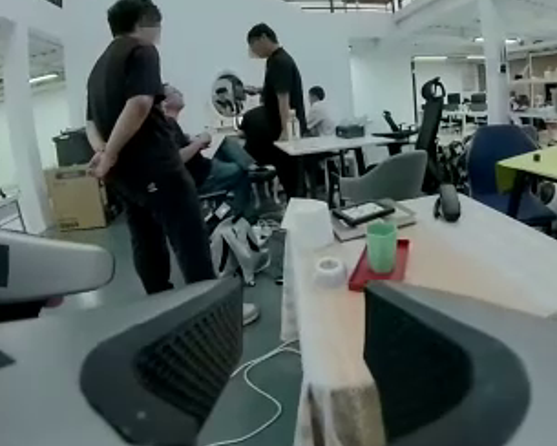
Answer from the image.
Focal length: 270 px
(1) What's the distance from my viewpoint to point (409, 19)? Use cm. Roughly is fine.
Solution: 370 cm
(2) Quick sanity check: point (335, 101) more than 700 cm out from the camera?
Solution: No
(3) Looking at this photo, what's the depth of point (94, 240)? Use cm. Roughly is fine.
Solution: 249 cm
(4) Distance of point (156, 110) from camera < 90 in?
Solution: Yes
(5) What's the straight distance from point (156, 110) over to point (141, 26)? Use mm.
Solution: 397 mm
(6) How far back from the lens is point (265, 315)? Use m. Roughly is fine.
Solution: 1.45 m
